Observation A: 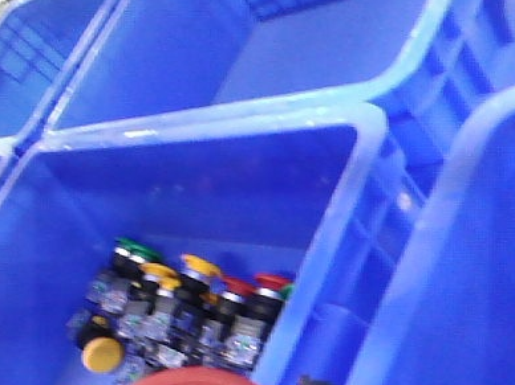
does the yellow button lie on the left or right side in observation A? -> left
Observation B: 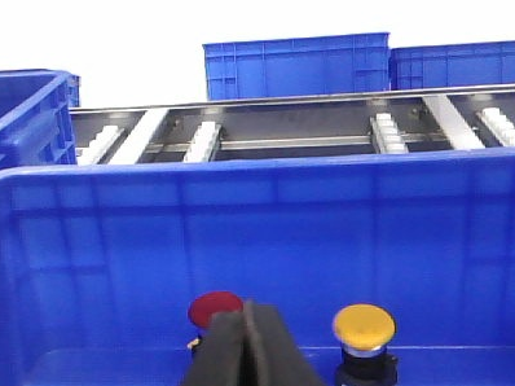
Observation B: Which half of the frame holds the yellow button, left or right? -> right
